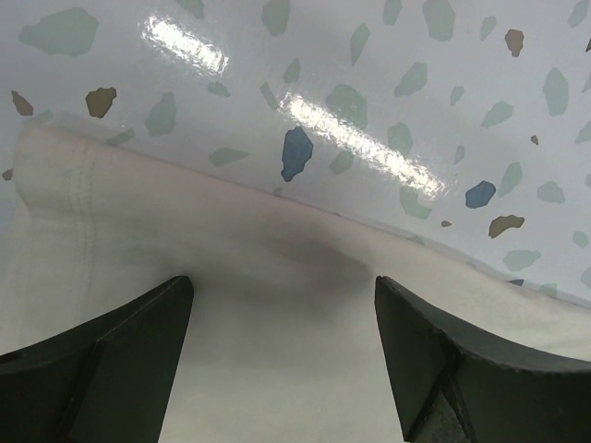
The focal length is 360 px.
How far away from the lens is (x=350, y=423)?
0.189 meters

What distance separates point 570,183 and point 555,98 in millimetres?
42

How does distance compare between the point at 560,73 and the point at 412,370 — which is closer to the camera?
the point at 412,370

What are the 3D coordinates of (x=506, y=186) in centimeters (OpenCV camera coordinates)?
(9.6, -1.8, 16.7)

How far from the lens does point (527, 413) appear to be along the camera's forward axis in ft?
0.176

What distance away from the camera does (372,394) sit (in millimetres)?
186

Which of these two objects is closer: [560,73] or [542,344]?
[560,73]

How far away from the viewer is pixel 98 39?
123 mm

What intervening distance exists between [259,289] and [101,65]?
10.4 cm

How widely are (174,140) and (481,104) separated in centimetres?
12.9

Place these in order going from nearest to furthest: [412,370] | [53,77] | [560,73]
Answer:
[412,370], [53,77], [560,73]

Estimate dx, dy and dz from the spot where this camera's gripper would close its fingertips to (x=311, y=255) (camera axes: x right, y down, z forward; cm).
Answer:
(1.3, -1.1, 0.9)

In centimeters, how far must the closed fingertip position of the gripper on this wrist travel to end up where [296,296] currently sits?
1.7

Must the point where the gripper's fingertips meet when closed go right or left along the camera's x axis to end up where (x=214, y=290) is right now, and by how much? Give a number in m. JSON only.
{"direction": "left", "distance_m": 0.029}

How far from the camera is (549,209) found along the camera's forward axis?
0.175 metres

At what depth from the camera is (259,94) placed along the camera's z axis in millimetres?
137

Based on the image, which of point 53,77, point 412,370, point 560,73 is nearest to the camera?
point 412,370

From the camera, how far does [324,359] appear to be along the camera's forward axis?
0.573 ft

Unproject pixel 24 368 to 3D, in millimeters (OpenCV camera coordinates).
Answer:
(-47, 24, 60)

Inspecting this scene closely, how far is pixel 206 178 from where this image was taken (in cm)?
14.1

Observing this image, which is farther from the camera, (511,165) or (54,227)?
(511,165)

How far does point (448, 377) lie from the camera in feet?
0.253

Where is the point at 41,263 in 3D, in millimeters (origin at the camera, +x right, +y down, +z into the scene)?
(-102, 15, 139)

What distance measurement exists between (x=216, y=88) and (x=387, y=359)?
11.7 centimetres

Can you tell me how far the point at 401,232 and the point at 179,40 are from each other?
118 mm

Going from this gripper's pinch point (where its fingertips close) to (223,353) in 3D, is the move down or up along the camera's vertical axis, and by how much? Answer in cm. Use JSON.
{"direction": "down", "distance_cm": 3.4}

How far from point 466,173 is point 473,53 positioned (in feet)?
0.165
